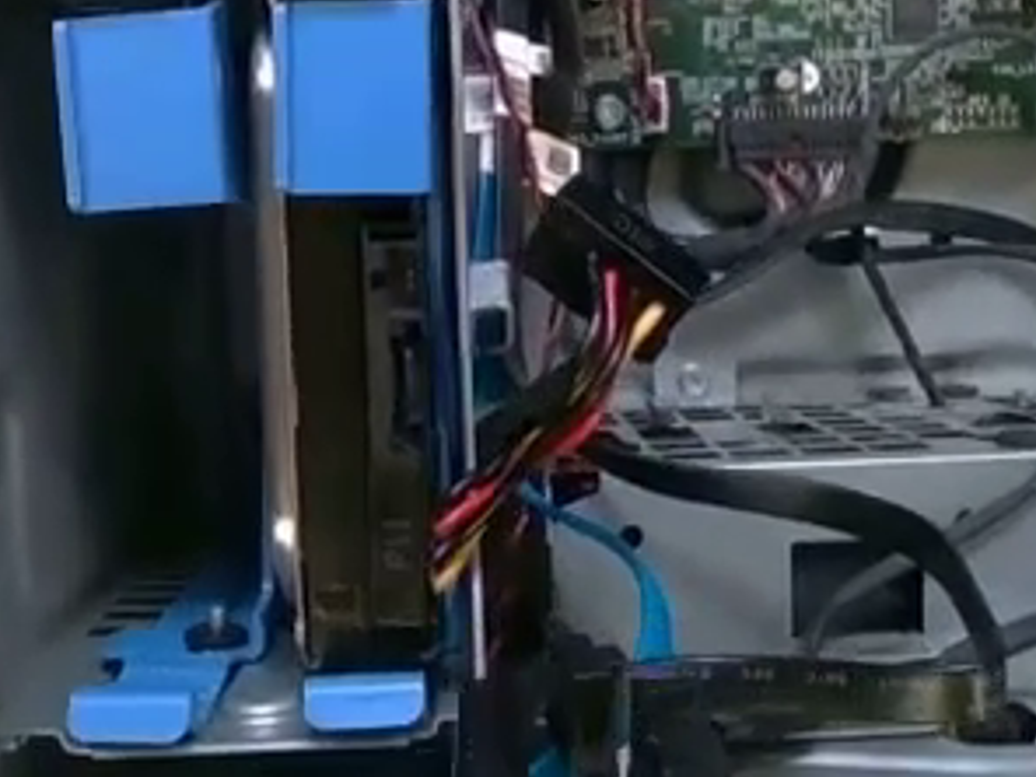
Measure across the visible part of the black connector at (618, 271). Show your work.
Real span ≈ 2.3 cm
Endpoints: (544, 215), (681, 318)
Span in the image = √((681 - 544)² + (318 - 215)²) = 171 px
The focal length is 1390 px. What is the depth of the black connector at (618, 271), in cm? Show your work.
Distance from the camera = focal length × real span / span in the image = 1390 × 2.3 / 171 = 18.7 cm
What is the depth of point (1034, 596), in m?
0.250
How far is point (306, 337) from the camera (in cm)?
19.5
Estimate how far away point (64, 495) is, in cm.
23.8
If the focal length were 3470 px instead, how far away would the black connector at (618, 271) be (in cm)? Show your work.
Distance from the camera = focal length × real span / span in the image = 3470 × 2.3 / 171 = 46.7 cm
